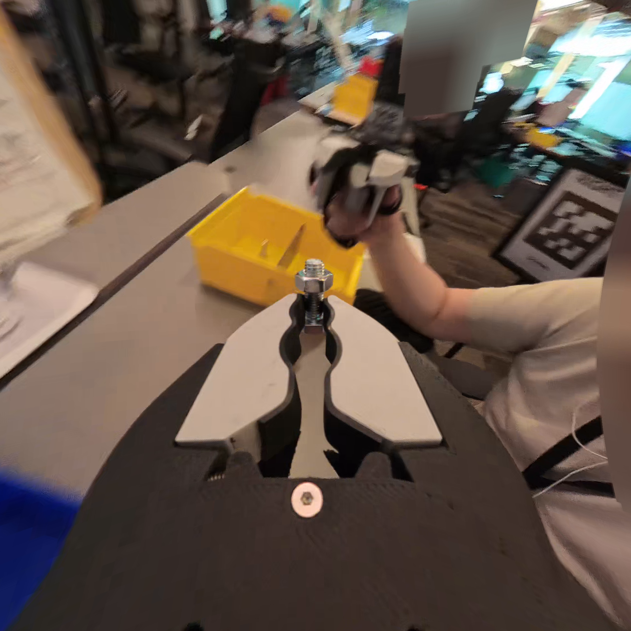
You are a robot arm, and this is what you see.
> So how far is the silver bolt at x=313, y=309 from the grey table at x=136, y=324? Report lengths in mm. Tell me briefly.
389 mm or so.
> The silver bolt at x=313, y=309 further away than the yellow bin at x=259, y=263?
no
> Estimate the extra distance from the camera to pixel x=289, y=93 compared with pixel x=185, y=408. Report lengths in mm. Tell me briefly.
4713 mm more distance.
> what is distance of the silver hex nut at x=313, y=280 to the camera
Report lengths in mm. Tell me briefly.
123 mm, roughly.
> With pixel x=72, y=398 as zero, what's the depth of pixel x=118, y=328? Report lengths in mm. Tell me briefly.
74 mm.
> What's the range from the camera to pixel x=111, y=490? Report lengths in mm. Tell me briefly.
Looks like 55 mm.
> I need to know: is the grey table at x=136, y=324 over 200 mm from the camera?
yes
> Could you work out the distance between the silver hex nut at x=313, y=280 and the yellow bin at x=259, y=263? Report lengths in mm. Answer in a sentence.
They're about 314 mm apart.
